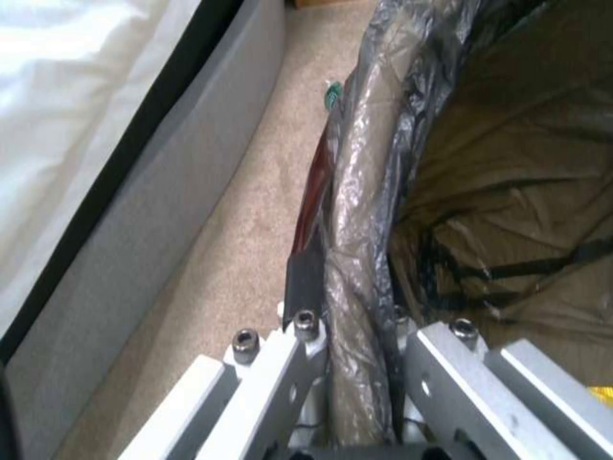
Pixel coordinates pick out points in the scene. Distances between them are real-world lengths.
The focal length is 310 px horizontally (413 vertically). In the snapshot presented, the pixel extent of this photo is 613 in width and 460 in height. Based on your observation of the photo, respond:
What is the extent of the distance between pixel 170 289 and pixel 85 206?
24.1cm

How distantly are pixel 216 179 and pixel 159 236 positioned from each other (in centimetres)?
16.9

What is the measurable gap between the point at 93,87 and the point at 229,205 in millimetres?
370

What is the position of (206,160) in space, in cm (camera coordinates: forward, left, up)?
(65.6, 20.9, 11.3)

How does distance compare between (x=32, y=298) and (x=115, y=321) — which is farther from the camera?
(x=115, y=321)

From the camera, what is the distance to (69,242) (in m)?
0.421

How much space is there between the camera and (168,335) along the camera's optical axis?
1.941 feet

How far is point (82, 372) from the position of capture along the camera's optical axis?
50.4 centimetres

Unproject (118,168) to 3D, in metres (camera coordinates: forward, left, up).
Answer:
(0.475, 0.287, 0.072)

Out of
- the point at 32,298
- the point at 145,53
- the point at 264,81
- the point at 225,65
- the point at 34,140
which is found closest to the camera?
the point at 34,140

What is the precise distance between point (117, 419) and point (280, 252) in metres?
0.361

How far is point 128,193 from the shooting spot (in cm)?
49.8

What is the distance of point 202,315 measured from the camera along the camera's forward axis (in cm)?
60.3

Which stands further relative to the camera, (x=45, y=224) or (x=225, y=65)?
(x=225, y=65)

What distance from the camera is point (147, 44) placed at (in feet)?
1.527

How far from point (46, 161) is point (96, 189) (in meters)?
0.098

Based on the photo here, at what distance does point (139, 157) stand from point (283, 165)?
0.346 meters

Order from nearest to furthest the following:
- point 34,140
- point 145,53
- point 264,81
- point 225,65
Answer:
point 34,140
point 145,53
point 225,65
point 264,81

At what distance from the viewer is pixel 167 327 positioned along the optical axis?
1.968 ft

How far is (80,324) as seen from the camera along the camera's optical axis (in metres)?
0.476

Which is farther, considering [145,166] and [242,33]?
[242,33]

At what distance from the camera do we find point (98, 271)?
1.578ft

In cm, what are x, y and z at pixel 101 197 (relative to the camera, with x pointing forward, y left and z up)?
(45.9, 30.2, 3.9)
